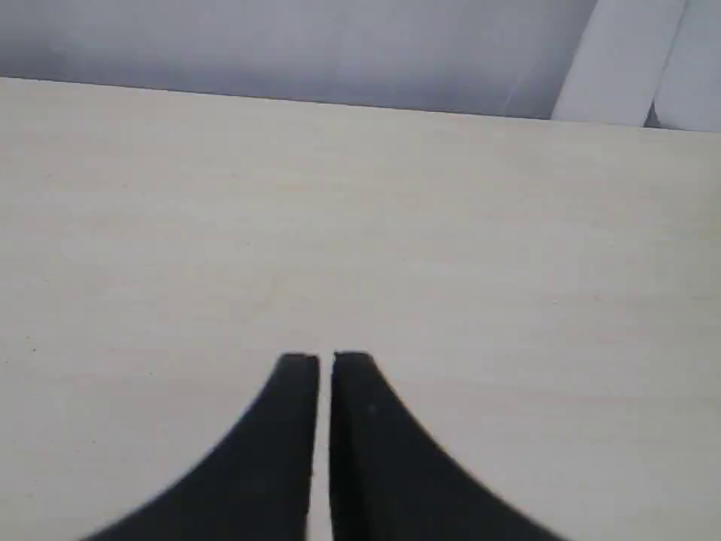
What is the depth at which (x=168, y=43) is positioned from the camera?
2.123 feet

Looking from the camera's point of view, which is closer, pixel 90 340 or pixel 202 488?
pixel 202 488

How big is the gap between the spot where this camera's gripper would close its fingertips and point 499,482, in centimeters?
22.3

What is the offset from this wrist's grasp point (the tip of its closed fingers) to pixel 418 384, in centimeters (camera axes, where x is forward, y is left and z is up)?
(24.4, -3.7, -3.7)

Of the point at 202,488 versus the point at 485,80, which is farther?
the point at 485,80

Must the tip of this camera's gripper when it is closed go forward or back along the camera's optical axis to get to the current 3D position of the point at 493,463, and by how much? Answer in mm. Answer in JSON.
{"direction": "forward", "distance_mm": 207}

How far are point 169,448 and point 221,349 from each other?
2.78 inches

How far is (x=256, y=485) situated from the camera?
0.07 meters

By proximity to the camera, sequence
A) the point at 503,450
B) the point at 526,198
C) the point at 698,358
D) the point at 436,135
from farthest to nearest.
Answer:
the point at 436,135 > the point at 526,198 > the point at 698,358 > the point at 503,450

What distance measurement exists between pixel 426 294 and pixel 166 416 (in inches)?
7.24

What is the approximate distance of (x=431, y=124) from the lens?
66.4 cm

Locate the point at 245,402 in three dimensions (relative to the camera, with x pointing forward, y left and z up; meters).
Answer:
(0.336, 0.058, -0.066)

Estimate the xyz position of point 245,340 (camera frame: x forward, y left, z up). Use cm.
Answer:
(37.3, 6.4, -3.9)

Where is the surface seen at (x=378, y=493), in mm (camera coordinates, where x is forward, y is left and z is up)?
(73, -2, -24)

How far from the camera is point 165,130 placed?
1.897ft

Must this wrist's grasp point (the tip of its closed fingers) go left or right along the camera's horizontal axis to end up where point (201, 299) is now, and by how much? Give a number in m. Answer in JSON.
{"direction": "left", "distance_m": 0.089}

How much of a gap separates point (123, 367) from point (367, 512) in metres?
0.30

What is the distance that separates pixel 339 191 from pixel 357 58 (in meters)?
0.21

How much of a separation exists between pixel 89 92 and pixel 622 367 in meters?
0.52

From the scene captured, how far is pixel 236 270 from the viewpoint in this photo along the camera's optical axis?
0.43m

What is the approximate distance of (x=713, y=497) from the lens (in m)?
0.33

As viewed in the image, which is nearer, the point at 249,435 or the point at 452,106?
the point at 249,435

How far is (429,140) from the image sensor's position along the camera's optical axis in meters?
0.63

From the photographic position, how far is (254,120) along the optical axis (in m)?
0.62

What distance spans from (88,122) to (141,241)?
0.20 meters

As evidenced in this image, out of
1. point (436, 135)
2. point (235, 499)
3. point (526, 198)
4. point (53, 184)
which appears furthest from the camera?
point (436, 135)

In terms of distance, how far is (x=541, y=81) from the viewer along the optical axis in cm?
70.4
